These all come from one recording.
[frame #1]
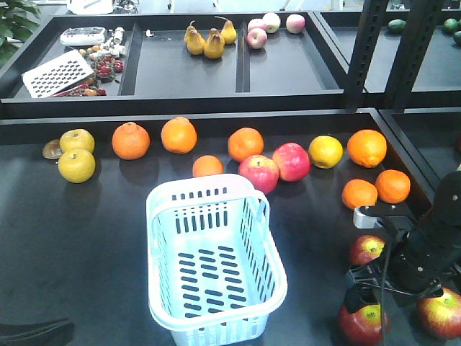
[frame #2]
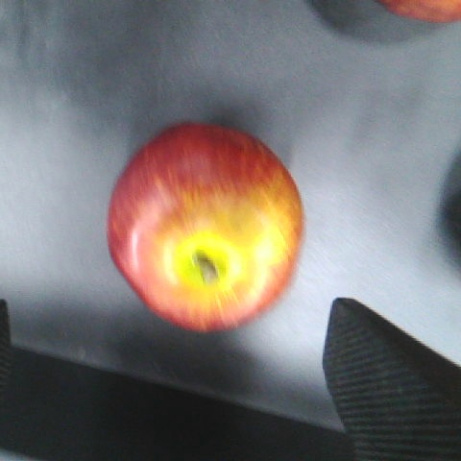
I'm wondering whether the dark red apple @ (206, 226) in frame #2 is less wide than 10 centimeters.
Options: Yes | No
Yes
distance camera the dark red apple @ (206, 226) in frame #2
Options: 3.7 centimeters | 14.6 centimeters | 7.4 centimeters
14.6 centimeters
